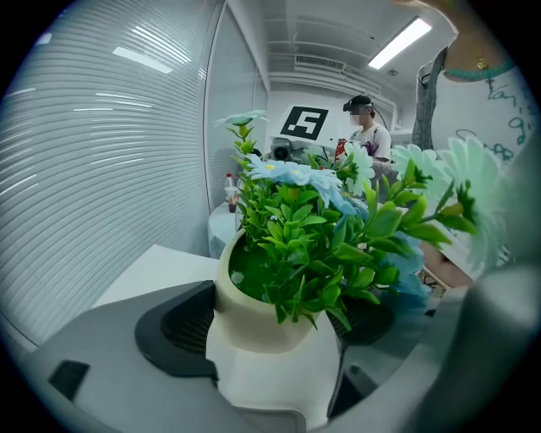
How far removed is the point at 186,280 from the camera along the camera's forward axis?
0.287 meters

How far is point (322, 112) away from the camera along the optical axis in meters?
0.132

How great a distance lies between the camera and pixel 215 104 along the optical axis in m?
0.682

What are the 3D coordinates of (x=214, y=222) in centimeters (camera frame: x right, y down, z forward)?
(-31.3, 3.0, 66.9)

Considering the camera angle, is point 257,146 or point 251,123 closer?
point 251,123

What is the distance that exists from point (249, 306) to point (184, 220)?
76.1 cm

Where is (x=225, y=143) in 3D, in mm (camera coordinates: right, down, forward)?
(-386, -625, 955)

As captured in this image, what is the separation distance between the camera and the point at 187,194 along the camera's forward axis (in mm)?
646

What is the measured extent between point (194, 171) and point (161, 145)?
0.271m

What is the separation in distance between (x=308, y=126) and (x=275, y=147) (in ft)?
0.169

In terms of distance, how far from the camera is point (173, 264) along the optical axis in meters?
0.326

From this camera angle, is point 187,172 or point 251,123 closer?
point 187,172

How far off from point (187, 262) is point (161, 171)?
0.429 meters

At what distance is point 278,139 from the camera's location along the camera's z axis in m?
0.151

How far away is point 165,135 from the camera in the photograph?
41.2cm

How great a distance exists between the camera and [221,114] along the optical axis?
2.564 feet

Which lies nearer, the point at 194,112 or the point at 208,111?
the point at 194,112
